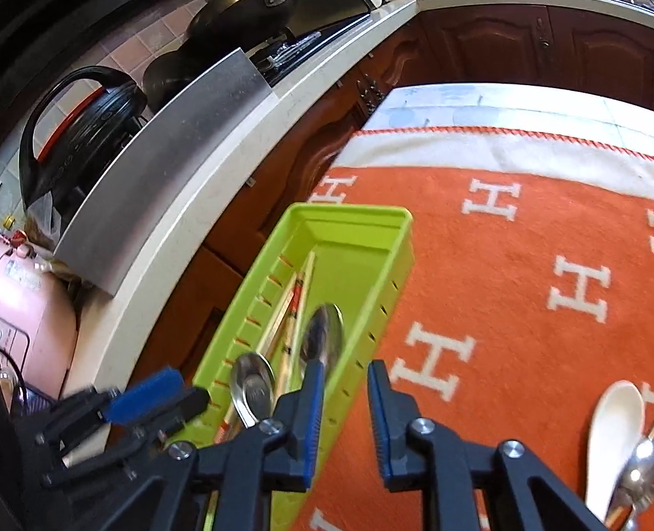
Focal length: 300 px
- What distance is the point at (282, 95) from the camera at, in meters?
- It's roughly 0.348 m from the lens.
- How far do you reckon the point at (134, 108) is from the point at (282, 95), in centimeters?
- ~23.8 cm
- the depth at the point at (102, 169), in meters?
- I'd estimate 0.338 m.
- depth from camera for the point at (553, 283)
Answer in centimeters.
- Roughly 16.4 cm.
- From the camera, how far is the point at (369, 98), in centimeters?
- The point at (369, 98) sits about 49.3 cm away.
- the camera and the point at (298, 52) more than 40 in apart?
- No.
